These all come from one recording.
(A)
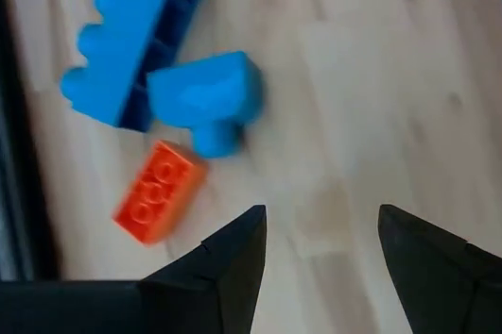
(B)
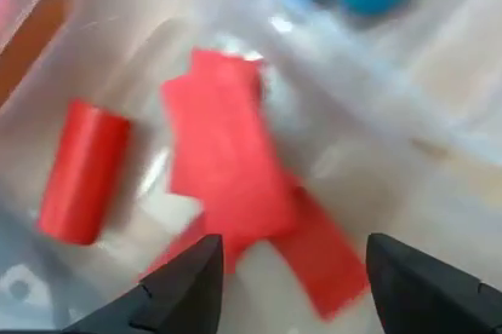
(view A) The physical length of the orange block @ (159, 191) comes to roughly 6.8 cm.
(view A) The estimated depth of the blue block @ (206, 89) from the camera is 18.4 cm.
